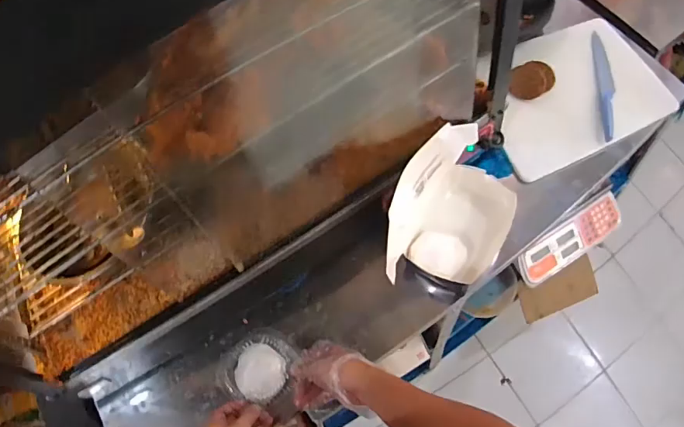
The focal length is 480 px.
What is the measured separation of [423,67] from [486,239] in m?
0.30

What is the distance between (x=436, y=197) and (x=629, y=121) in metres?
0.44

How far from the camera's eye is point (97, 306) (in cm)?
67.5

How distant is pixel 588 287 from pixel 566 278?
0.07 metres

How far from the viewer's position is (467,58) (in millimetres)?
691

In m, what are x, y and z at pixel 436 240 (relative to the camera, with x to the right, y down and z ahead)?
(0.150, 0.044, 0.752)

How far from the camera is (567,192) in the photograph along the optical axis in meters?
0.81

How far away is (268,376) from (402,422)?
0.745ft

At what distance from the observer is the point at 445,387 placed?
1.44 m

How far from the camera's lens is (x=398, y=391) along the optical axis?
55.2cm

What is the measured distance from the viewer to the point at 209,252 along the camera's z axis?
69.3 cm

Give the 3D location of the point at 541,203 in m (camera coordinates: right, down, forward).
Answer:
(0.365, -0.016, 0.820)

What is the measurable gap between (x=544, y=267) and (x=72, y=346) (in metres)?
0.98

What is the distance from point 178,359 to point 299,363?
0.23 m

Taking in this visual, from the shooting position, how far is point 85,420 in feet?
2.33

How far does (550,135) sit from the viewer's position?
82.6 cm

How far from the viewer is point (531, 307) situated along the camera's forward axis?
4.140 ft

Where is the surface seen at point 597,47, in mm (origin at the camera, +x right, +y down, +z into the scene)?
(576, -360, 911)
